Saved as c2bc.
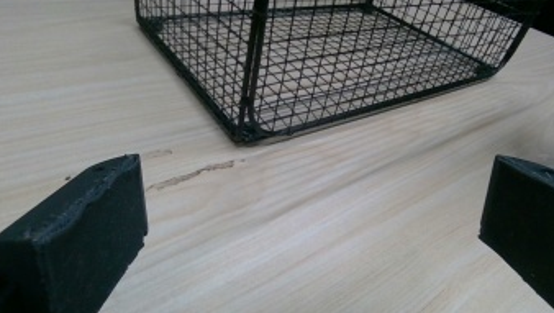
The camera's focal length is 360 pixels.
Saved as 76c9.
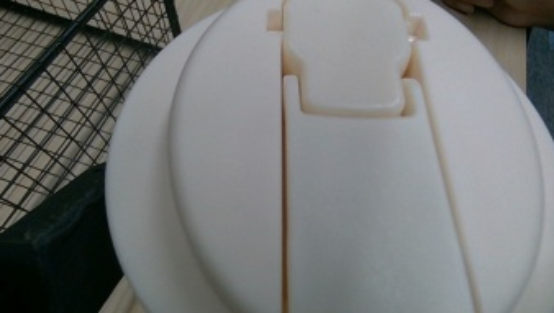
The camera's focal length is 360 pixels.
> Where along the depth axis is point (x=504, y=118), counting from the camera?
approx. 0.061 m
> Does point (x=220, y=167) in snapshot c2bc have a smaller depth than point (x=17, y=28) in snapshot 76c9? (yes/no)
yes
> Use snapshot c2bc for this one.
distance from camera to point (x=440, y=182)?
approx. 0.232 m
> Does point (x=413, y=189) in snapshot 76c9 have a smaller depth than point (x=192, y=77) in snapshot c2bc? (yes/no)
yes
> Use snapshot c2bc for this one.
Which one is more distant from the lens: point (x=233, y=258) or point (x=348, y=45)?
point (x=348, y=45)
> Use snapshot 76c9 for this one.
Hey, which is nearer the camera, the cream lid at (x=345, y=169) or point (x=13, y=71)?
the cream lid at (x=345, y=169)
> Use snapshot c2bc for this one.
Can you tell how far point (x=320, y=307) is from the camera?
approx. 0.156 m
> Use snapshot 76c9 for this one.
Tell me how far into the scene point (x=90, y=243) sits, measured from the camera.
approx. 0.067 m
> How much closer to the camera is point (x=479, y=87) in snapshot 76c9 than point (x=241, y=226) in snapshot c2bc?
0.117 m
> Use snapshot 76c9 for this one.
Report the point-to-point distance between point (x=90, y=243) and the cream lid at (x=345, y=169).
approx. 0.049 m
